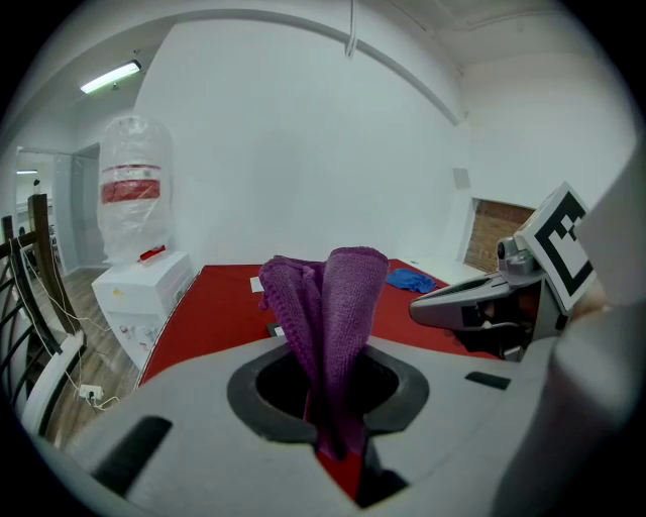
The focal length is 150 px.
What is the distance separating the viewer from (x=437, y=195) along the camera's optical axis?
1071 mm

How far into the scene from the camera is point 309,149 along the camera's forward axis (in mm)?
622

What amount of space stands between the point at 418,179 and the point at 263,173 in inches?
40.39

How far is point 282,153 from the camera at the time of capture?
0.58 meters

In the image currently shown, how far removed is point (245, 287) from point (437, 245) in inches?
62.73

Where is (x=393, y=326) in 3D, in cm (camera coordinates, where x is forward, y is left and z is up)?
(41.2, -20.5, -20.8)

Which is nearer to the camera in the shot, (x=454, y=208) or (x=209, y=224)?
(x=209, y=224)

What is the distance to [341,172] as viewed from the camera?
2.357ft

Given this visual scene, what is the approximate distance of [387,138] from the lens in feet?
2.45

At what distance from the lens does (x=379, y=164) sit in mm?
782

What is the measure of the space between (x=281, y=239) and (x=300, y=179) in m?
0.30

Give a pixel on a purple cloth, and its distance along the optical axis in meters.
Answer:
(327,308), 0.080 meters

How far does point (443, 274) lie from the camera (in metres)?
0.89

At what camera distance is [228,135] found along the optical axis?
1.540ft

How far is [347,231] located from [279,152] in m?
0.53

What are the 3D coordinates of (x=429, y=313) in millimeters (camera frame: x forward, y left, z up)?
(138, -111, -59)

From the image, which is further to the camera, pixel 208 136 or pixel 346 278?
pixel 208 136

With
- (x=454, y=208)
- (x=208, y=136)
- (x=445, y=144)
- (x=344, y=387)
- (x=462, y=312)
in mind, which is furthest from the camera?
(x=454, y=208)
